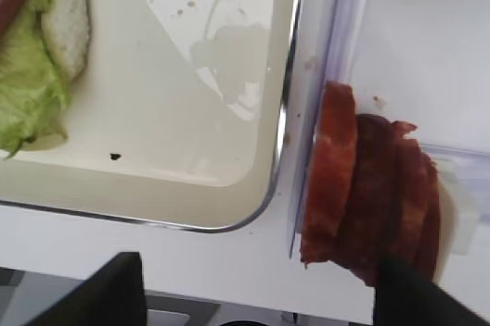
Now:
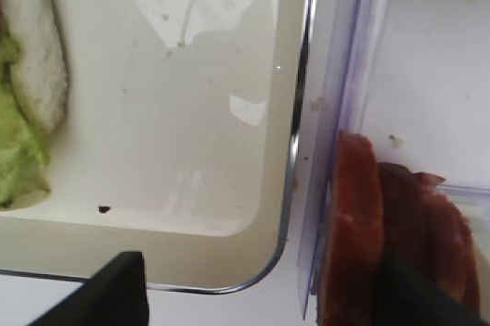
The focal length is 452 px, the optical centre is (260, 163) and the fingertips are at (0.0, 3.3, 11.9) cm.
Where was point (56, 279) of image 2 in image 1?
[67, 213]
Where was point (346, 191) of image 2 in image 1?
[327, 119]
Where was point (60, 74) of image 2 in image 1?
[84, 26]
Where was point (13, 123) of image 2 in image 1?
[41, 66]
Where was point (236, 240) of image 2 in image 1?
[233, 189]
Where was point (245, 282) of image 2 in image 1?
[239, 223]
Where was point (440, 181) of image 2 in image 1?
[412, 128]
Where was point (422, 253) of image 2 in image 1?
[391, 182]
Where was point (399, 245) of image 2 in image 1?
[371, 175]
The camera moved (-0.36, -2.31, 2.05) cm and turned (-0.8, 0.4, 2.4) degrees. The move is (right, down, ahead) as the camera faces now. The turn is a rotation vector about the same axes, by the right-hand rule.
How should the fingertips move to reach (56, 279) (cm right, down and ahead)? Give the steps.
Match in image 1: (67, 213)
Lens distortion: small
With the camera's turn undone = (67, 213) rotated by (0.8, -0.4, -2.4) degrees = (66, 215)
Parallax in y = 215 − 279 = -64 px
Pixels from centre = 215 − 163 = 52 px
Depth = (focal length × move down − pixels from centre × move ahead) / parallax = (452 × (-2.31) − 52 × 2.05) / (-64) = (-1044.12 − 106.6) / (-64) = -1150.72 / (-64) = 18.0 cm
Right of the camera = (x − centre x) × depth / focal length = (56 − 260) × 18.0 / 452 = -8.1 cm
Down from the camera = (y − centre y) × depth / focal length = (279 − 163) × 18.0 / 452 = 4.6 cm
From the fingertips = (right, down, depth) − fingertips = (-8.1, 4.6, 18.0) − (0.0, 3.3, 11.9) = (-8.1, 1.3, 6.1) cm
Would the fingertips close on that exact spot? no
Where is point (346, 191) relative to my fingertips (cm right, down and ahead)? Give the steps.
Match in image 1: (327, 119)
Lens distortion: small
With the camera's turn undone = (327, 119) rotated by (0.8, -0.4, -2.4) degrees = (322, 110)
Parallax in y = 110 − 191 = -81 px
Pixels from centre = 110 − 163 = -53 px
Depth = (focal length × move down − pixels from centre × move ahead) / parallax = (452 × (-2.31) − (-53) × 2.05) / (-81) = (-1044.12 − (-108.65)) / (-81) = -935.47 / (-81) = 11.5 cm
Right of the camera = (x − centre x) × depth / focal length = (346 − 260) × 11.5 / 452 = 2.2 cm
Down from the camera = (y − centre y) × depth / focal length = (191 − 163) × 11.5 / 452 = 0.7 cm
From the fingertips = (right, down, depth) − fingertips = (2.2, 0.7, 11.5) − (0.0, 3.3, 11.9) = (2.2, -2.6, -0.4) cm
Would the fingertips close on that exact spot? no
